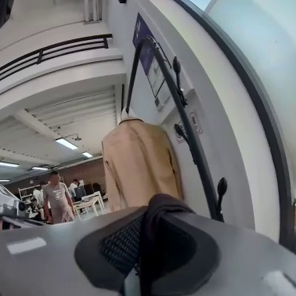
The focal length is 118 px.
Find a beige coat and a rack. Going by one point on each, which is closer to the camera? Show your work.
Beige coat: at (138, 161), depth ≈ 84.9 cm
Rack: at (179, 106), depth ≈ 27.4 cm
Comparison: 27.4 < 84.9
Closer to the camera: rack
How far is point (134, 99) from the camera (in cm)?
141.9
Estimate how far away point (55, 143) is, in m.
3.390
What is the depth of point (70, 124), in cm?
273.9
